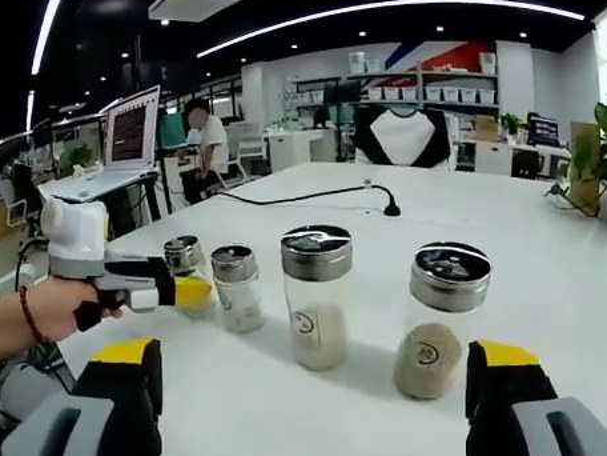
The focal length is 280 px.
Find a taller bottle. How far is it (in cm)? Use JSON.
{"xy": [317, 296], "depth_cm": 19.8}
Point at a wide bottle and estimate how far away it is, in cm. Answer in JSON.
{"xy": [439, 319], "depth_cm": 15.2}
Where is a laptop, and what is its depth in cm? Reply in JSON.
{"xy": [132, 128], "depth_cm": 70.3}
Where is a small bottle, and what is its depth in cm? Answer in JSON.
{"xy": [240, 287], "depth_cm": 25.6}
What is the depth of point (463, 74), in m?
3.894
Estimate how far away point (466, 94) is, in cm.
392.7
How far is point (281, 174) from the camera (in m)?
1.080
